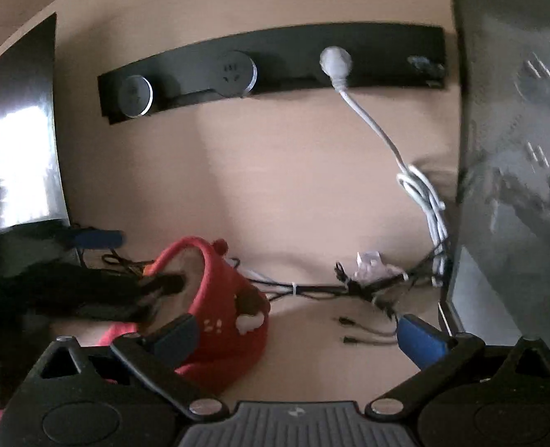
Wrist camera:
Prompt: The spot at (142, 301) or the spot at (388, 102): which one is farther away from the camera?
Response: spot at (388, 102)

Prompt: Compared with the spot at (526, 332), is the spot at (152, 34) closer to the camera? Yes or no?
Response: no

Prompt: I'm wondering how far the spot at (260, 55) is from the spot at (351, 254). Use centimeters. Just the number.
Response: 30.2

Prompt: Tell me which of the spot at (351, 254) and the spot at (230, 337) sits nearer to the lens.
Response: spot at (230, 337)

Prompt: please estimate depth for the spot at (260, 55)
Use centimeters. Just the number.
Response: 33.4

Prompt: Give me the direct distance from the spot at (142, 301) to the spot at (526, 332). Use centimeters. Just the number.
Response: 29.2

